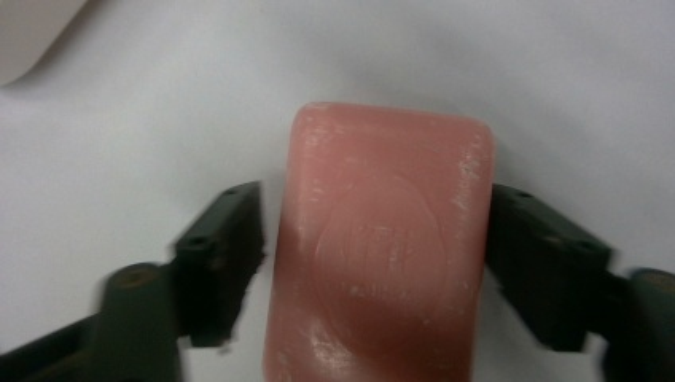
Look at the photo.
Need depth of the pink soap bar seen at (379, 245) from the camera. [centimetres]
7.2 centimetres
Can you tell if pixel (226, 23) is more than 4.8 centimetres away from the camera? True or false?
True
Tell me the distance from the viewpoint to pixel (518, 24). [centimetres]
11.4 centimetres
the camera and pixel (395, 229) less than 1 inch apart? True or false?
False
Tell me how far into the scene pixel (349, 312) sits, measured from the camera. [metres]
0.072 metres
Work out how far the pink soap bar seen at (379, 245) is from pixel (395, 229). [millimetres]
5 millimetres
